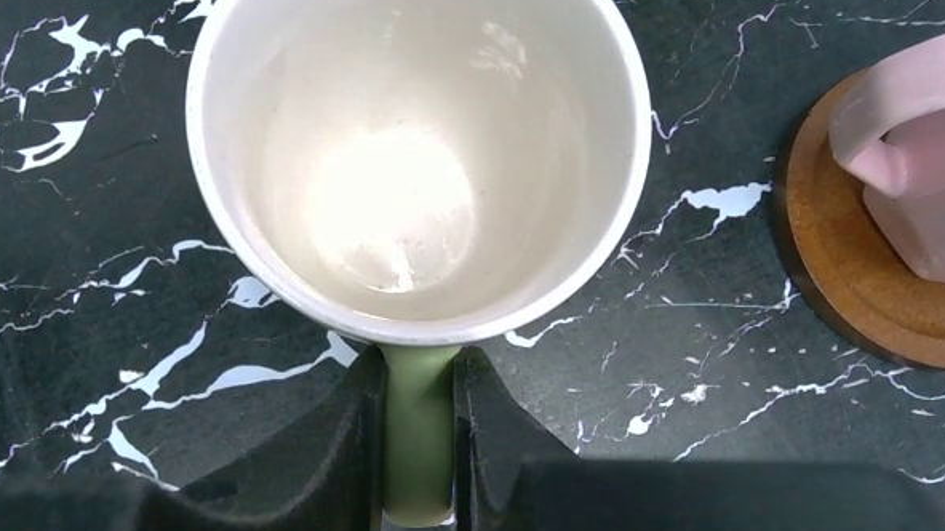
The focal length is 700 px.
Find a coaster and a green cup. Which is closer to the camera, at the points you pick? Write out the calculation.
Coaster: pixel (928, 323), depth ~ 22.7 cm
Green cup: pixel (419, 128), depth ~ 16.2 cm
Comparison: 16.2 < 22.7
Closer to the camera: green cup
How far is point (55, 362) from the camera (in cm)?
22.1
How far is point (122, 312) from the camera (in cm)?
22.5
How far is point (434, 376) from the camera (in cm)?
12.8
